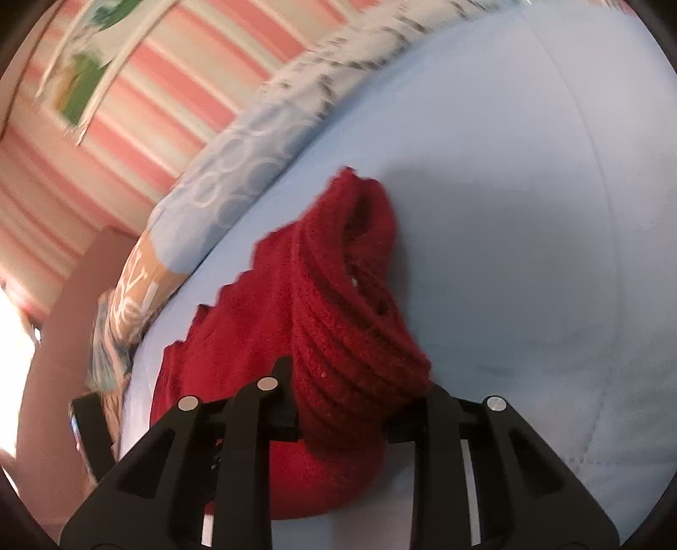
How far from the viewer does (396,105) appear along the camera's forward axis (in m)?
0.323

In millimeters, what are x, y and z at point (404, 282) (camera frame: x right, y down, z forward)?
(44, 8, 172)

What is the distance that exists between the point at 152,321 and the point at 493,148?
1.010 meters

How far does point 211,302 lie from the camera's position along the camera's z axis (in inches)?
15.62

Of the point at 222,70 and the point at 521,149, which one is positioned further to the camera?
the point at 222,70

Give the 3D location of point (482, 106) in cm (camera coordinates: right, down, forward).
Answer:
(14.9, -17.0, 20.2)

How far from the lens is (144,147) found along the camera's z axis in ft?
3.608

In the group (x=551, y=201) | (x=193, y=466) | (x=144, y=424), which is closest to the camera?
(x=193, y=466)

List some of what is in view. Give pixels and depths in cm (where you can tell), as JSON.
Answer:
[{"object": "sheet", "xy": [528, 211], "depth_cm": 13.0}, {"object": "brown headboard", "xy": [55, 338]}, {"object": "pink striped wall", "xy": [177, 85], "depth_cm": 94.4}]

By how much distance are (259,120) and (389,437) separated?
54.4 cm

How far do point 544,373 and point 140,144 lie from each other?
5.904 ft

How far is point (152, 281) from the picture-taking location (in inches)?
23.06

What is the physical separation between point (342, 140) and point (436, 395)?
1.281 ft

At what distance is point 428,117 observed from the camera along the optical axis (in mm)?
253

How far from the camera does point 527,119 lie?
0.513 ft

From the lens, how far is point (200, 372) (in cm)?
23.8

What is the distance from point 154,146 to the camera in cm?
112.4

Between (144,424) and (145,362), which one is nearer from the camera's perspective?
(144,424)
